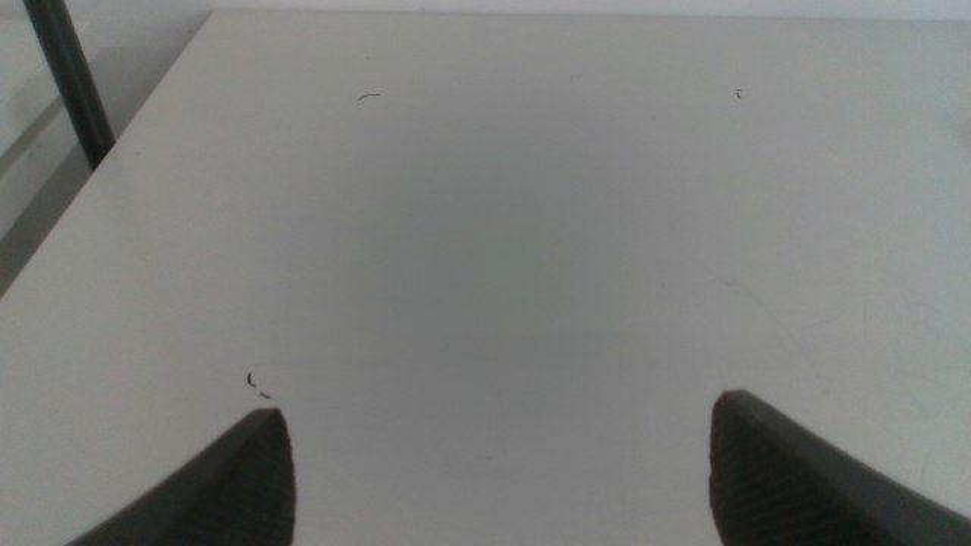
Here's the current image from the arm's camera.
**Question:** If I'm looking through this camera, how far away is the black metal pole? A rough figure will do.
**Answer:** Approx. 0.36m

